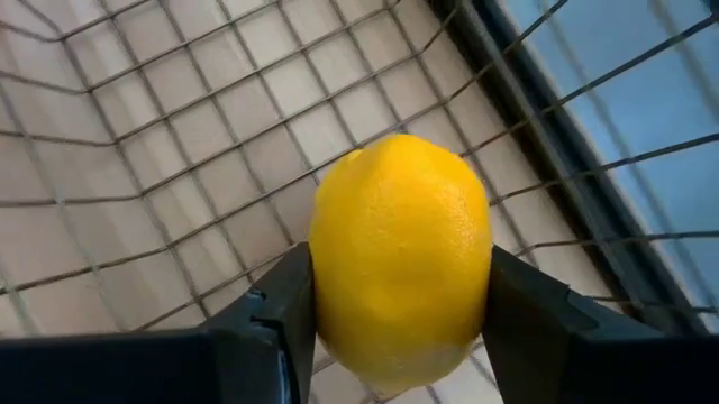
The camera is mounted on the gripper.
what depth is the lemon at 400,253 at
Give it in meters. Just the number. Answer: 0.085
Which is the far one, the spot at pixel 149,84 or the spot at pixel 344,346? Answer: spot at pixel 149,84
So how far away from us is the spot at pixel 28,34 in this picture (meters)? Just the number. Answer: 0.180
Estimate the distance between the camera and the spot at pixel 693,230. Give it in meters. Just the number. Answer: 0.189
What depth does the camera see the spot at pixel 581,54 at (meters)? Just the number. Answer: 0.194
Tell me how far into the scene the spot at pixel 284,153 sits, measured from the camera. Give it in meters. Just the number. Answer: 0.185
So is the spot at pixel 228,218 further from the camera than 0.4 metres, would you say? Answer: Nope
